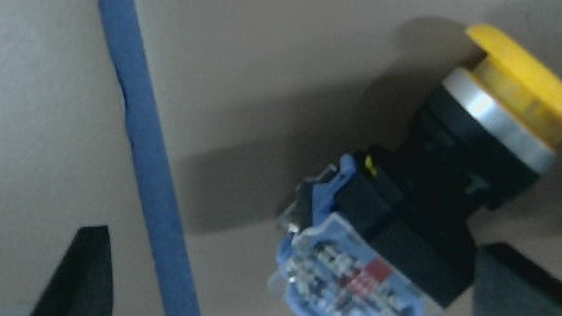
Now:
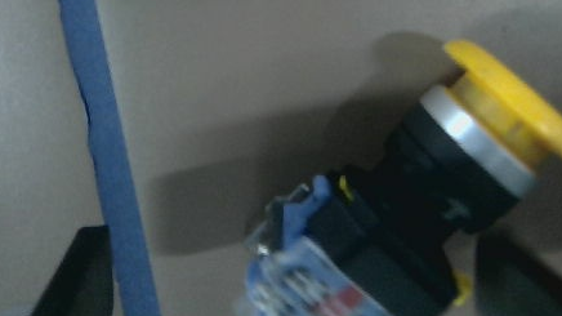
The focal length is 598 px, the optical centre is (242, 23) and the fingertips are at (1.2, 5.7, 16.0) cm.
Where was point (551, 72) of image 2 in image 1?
out of view
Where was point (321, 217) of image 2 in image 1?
[348, 194]
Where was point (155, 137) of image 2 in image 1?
[189, 119]
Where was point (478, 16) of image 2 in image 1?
[502, 2]
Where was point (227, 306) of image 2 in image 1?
[260, 281]
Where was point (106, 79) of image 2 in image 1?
[142, 64]
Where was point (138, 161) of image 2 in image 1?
[173, 143]
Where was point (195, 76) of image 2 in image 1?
[227, 60]
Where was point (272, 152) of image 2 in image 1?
[302, 131]
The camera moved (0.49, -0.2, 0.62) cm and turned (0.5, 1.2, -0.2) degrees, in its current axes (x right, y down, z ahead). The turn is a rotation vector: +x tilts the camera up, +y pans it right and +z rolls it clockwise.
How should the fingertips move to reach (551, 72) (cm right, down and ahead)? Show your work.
Match in image 1: out of view, so can't triangulate
Depth ≈ 15.0 cm
Right of the camera = (x − centre x) × depth / focal length = (551 − 242) × 15.0 / 598 = 7.8 cm
Down from the camera = (y − centre y) × depth / focal length = (72 − 23) × 15.0 / 598 = 1.2 cm
Offset = (right, down, depth) − fingertips = (7.8, 1.2, 15.0) − (1.2, 5.7, 16.0) = (6.6, -4.5, -1.0) cm
Between the fingers? no
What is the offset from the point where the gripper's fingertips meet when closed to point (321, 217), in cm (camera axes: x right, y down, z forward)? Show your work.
Match in image 1: (348, 194)
Lens distortion: small
Corrected for the turn = (348, 194) rotated by (-0.5, -1.2, 0.2) degrees = (335, 199)
Shift in y = 199 − 217 = -18 px
Pixels from centre = 199 − 23 = 176 px
Depth = (focal length × move down − pixels from centre × move ahead) / shift = (598 × (-0.2) − 176 × 0.62) / (-18) = (-119.6 − 109.12) / (-18) = -228.72 / (-18) = 12.7 cm
Right of the camera = (x − centre x) × depth / focal length = (321 − 242) × 12.7 / 598 = 1.7 cm
Down from the camera = (y − centre y) × depth / focal length = (217 − 23) × 12.7 / 598 = 4.1 cm
Offset = (right, down, depth) − fingertips = (1.7, 4.1, 12.7) − (1.2, 5.7, 16.0) = (0.5, -1.6, -3.3) cm
Between the fingers? no
